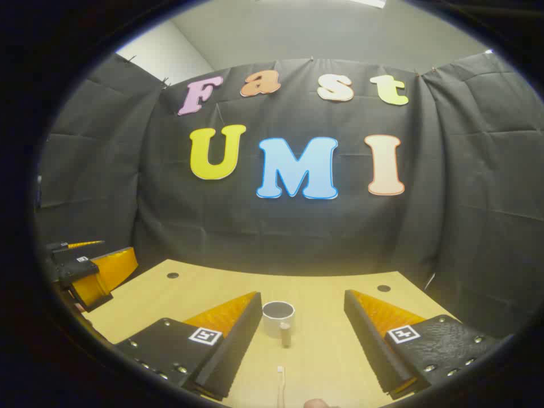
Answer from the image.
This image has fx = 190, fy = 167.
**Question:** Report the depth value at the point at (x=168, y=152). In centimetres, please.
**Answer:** About 93.6 cm from the camera.

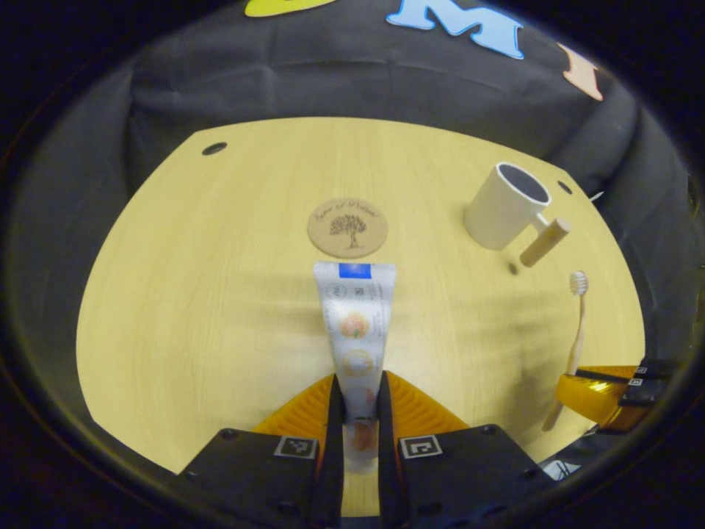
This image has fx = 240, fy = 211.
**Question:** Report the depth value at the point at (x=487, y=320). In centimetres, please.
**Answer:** About 23.2 cm from the camera.

